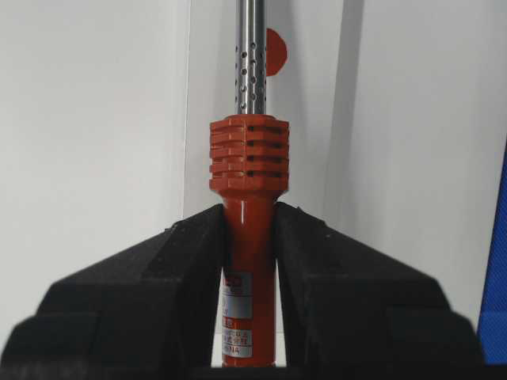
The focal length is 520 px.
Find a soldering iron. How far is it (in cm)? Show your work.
Position in the image: (247, 262)
Endpoints: (210, 183), (287, 184)
Size in pixels = √((287 - 210)² + (184 - 183)²) = 77 px
Physical size ≈ 2.3 cm
Depth = focal length × physical size / size in pixels = 520 × 2.3 / 77 = 15.5 cm
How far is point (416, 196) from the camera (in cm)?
23.1
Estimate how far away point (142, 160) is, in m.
0.22
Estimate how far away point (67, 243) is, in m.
0.23
